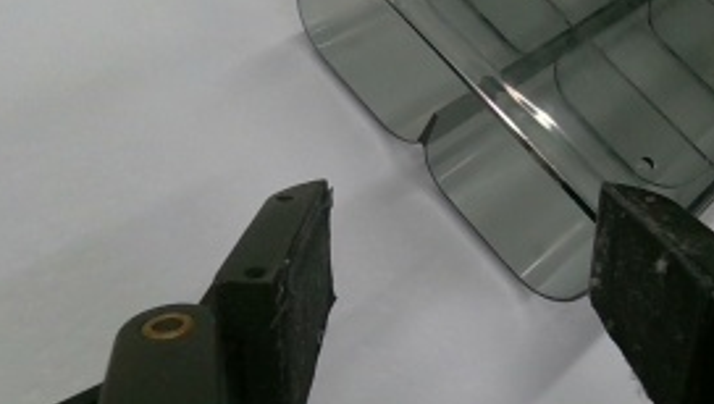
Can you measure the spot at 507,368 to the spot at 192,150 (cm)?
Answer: 10.4 cm
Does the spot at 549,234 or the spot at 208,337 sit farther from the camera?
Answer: the spot at 549,234
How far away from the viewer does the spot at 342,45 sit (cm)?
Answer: 16.9 cm
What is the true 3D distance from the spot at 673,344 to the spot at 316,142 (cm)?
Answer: 11.6 cm
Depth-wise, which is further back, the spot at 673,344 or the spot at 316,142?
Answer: the spot at 316,142
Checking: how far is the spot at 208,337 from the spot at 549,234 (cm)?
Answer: 12.4 cm
